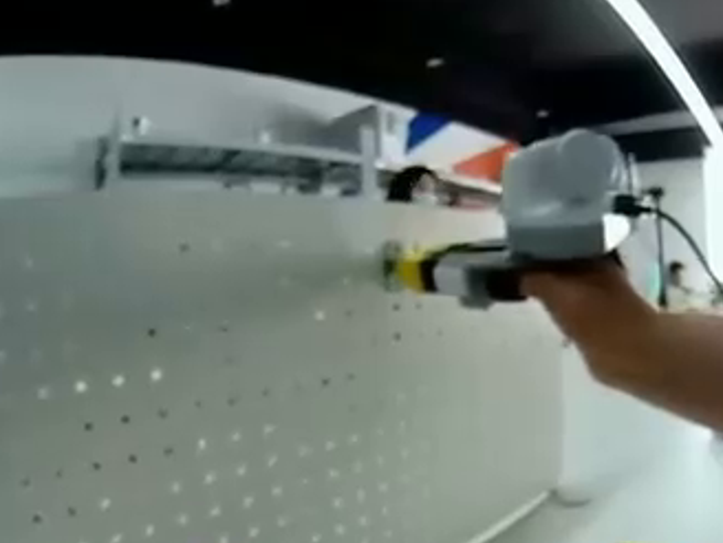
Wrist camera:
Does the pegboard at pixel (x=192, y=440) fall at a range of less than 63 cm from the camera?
Yep

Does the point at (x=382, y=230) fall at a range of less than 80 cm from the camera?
Yep

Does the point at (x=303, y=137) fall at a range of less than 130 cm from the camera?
Nope

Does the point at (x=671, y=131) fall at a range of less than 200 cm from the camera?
Nope

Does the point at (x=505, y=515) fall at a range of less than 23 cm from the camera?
Nope

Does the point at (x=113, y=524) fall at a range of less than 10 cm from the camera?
Nope

